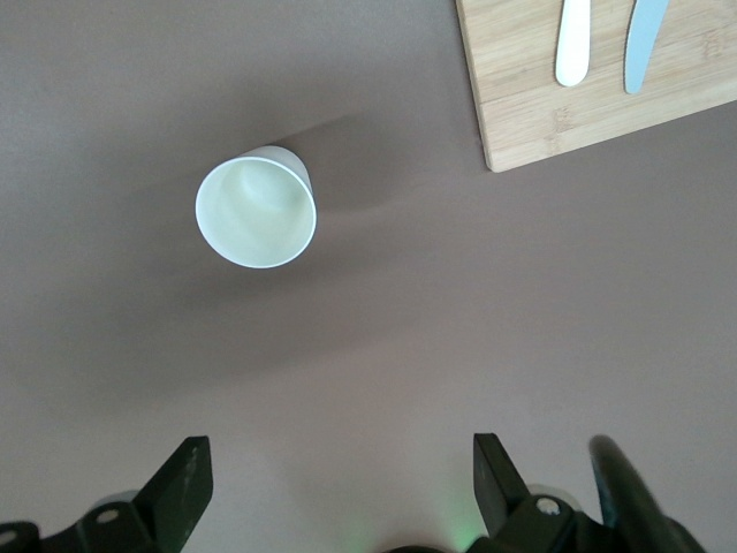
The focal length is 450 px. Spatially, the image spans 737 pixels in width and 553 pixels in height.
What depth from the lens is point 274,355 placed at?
0.439 meters

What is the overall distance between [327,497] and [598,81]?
0.516 meters

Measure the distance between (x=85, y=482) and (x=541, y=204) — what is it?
22.62 inches

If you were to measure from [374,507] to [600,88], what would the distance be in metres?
0.515

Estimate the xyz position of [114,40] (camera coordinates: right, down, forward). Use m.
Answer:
(-0.178, -0.165, 0.306)

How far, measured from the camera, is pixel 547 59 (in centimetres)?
31.2

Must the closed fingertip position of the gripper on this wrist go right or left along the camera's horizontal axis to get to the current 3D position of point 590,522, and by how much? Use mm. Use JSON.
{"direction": "right", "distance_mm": 63}

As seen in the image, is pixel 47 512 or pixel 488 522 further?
pixel 47 512

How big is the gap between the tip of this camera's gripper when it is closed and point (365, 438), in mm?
356

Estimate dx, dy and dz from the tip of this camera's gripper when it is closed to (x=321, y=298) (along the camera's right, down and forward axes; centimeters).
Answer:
(-3.4, -4.1, 24.8)

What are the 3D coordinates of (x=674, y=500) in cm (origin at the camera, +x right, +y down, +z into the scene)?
(40.4, 29.6, 58.8)

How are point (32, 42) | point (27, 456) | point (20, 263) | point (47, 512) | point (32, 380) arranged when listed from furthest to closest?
point (47, 512) → point (27, 456) → point (32, 380) → point (20, 263) → point (32, 42)

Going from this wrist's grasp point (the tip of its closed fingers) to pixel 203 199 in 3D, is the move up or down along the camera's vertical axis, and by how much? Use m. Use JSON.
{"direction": "up", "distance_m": 0.110}

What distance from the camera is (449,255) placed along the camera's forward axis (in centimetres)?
39.8

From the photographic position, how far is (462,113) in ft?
1.121

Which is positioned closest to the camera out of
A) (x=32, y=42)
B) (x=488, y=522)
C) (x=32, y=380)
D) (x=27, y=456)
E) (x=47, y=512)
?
(x=488, y=522)

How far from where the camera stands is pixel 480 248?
396 millimetres

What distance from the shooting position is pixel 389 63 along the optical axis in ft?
1.058

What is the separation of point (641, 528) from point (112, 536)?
11.3cm

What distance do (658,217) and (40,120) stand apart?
0.507 meters

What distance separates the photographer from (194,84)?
322 mm

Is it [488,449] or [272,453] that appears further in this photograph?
[272,453]

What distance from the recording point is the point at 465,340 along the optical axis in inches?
17.44

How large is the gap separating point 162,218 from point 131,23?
14.1cm

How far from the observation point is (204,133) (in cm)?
33.8

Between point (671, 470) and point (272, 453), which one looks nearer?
point (272, 453)

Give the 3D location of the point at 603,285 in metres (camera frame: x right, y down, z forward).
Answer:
(0.222, 0.006, 0.422)
